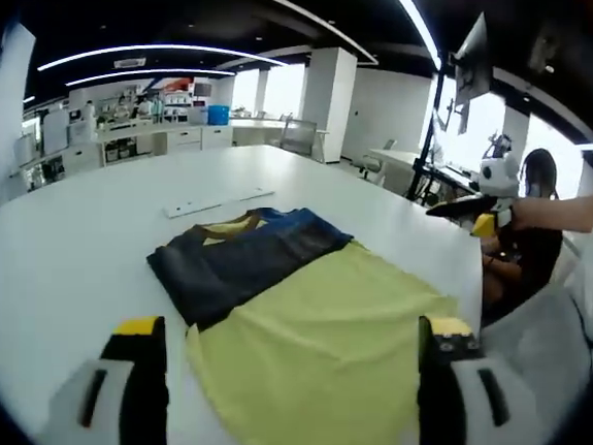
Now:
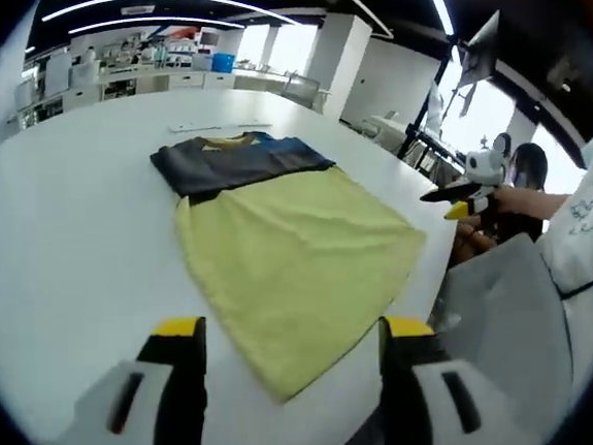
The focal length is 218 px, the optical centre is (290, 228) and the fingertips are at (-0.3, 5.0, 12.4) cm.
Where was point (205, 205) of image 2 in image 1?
[216, 329]
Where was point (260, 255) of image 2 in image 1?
[286, 388]
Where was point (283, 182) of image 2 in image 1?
[298, 277]
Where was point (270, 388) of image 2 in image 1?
out of view
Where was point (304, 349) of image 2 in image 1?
out of view
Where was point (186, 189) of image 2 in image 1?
[192, 313]
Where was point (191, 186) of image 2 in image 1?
[197, 308]
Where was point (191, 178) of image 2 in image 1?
[196, 294]
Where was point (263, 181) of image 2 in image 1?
[277, 283]
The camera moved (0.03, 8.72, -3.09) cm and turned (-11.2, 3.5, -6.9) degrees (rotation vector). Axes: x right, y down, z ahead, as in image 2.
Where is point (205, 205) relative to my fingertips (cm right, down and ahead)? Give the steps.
Same point in image 1: (216, 329)
Lens distortion: too large to triangulate
Depth by eye ≈ 25.6 cm
Right of the camera ≈ -10.6 cm
Down from the camera ≈ -2.8 cm
From the fingertips = (right, down, depth) − fingertips = (-10.6, -2.8, 25.6) − (-0.3, 5.0, 12.4) = (-10.3, -7.8, 13.2) cm
Between the fingers? no
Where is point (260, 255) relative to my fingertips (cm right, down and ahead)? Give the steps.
Same point in image 1: (286, 388)
Lens distortion: too large to triangulate
Depth by eye ≈ 22.5 cm
Right of the camera = (x − centre x) × depth / focal length = (260 − 290) × 22.5 / 218 = -3.1 cm
Down from the camera = (y − centre y) × depth / focal length = (255 − 228) × 22.5 / 218 = 2.8 cm
From the fingertips = (right, down, depth) − fingertips = (-3.1, 2.8, 22.5) − (-0.3, 5.0, 12.4) = (-2.8, -2.2, 10.1) cm
Between the fingers? no
